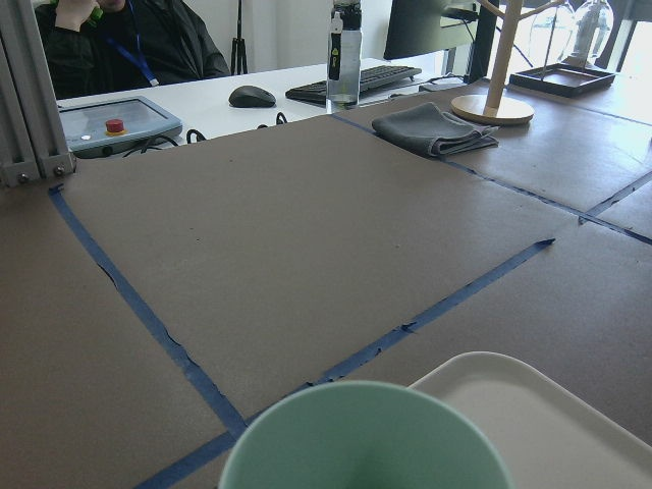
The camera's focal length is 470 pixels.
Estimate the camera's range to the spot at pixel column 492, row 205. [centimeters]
48.1
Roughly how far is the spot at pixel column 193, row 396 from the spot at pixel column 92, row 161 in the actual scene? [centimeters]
37.5
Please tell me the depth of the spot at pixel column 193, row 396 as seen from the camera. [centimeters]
26.3
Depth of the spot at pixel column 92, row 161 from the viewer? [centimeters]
53.2
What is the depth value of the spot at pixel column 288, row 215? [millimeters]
448
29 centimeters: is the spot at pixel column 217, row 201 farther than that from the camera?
Yes
